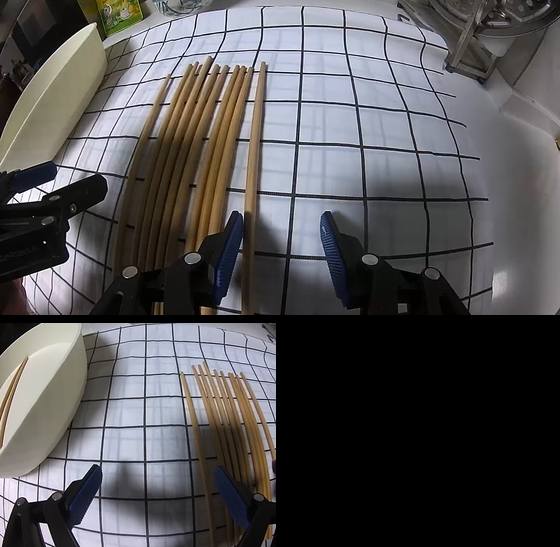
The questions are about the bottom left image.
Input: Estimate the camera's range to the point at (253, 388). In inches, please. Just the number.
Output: 6.5
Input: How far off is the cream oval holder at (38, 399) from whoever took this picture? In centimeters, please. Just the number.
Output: 9.7
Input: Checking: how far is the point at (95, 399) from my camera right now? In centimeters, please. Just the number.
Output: 18.6
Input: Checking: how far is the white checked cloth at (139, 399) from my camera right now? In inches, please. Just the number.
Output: 7.0
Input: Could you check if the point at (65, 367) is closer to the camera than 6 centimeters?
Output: No.
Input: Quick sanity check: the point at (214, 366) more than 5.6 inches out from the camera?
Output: Yes.
